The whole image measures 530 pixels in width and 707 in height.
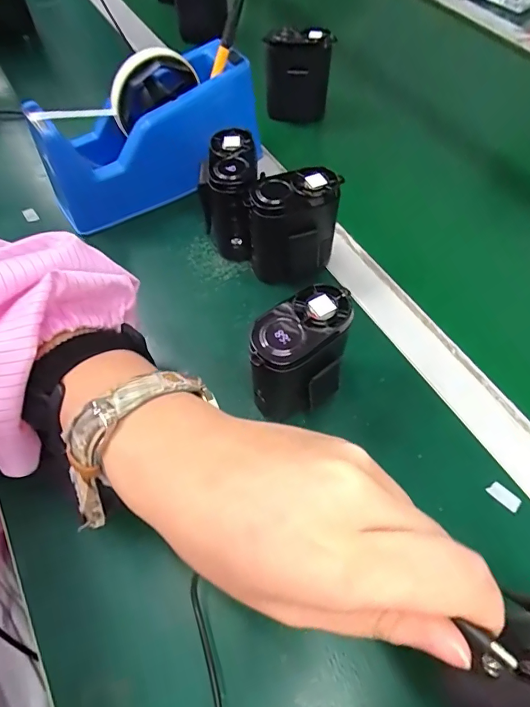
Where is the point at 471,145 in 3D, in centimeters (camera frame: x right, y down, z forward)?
(36.1, -36.3, 77.2)

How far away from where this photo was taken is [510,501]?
0.936 feet

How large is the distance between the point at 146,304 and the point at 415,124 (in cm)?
56.9

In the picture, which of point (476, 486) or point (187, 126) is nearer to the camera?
point (476, 486)

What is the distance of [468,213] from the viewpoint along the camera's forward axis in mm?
837

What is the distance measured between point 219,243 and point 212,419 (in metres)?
0.241

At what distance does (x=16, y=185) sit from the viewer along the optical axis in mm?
524

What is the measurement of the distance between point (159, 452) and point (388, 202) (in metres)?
0.708

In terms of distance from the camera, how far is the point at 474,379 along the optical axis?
331mm

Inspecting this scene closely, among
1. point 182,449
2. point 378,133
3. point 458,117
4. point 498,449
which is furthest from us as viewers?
point 458,117

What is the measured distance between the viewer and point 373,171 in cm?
69.7

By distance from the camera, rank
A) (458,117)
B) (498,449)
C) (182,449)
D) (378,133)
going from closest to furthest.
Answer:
1. (182,449)
2. (498,449)
3. (378,133)
4. (458,117)

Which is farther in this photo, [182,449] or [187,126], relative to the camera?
[187,126]

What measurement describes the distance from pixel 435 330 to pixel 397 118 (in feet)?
1.473

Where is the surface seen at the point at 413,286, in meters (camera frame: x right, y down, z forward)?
(0.305, -0.138, 0.906)

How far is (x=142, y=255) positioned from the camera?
39.9 centimetres

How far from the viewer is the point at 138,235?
0.412 m

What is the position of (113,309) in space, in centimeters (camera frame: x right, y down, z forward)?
(-8.9, -2.6, 25.8)

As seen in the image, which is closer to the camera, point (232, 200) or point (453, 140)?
point (232, 200)

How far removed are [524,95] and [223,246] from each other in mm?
660

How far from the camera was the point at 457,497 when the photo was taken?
0.316 metres

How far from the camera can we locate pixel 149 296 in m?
0.367

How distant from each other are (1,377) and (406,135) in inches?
27.06
